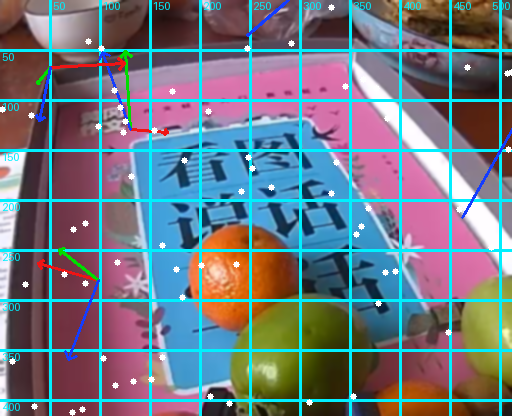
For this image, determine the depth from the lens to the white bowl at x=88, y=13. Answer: The picture puts the white bowl at x=88, y=13 at a depth of 0.343 metres.
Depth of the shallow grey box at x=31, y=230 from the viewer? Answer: The shallow grey box at x=31, y=230 is at a depth of 0.203 metres.
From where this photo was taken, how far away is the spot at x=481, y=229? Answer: The depth of the spot at x=481, y=229 is 0.235 metres.
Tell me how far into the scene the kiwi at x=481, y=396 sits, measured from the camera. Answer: Seen from the camera, the kiwi at x=481, y=396 lies at a depth of 0.143 metres.
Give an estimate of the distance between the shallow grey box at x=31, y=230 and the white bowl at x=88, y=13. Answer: A string stretched from the shallow grey box at x=31, y=230 to the white bowl at x=88, y=13 would measure 0.219 metres.
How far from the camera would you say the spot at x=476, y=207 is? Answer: The spot at x=476, y=207 sits 0.238 metres from the camera.
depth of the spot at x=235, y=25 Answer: The distance from the camera to the spot at x=235, y=25 comes out to 0.416 metres.
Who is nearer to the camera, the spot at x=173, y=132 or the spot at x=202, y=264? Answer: When the spot at x=173, y=132 and the spot at x=202, y=264 are compared by distance to the camera, the closer is the spot at x=202, y=264.
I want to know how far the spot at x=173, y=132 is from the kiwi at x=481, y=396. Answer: From the spot at x=173, y=132 to the kiwi at x=481, y=396 it is 0.227 metres.
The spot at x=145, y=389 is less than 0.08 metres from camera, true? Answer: no
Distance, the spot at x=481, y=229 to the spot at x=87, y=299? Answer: The spot at x=481, y=229 and the spot at x=87, y=299 sit about 0.200 metres from each other.
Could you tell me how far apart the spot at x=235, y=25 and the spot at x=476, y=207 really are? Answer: Going straight from the spot at x=235, y=25 to the spot at x=476, y=207 covers 0.279 metres.
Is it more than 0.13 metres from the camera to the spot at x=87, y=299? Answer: yes
